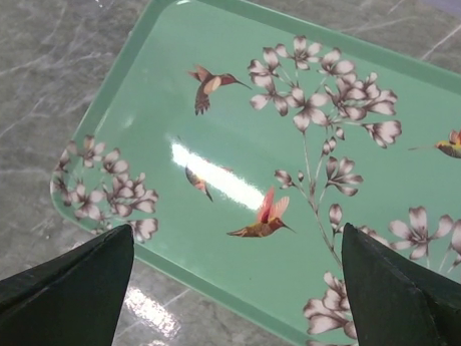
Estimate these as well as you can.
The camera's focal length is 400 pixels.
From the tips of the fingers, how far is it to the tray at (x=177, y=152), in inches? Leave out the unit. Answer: 11.9
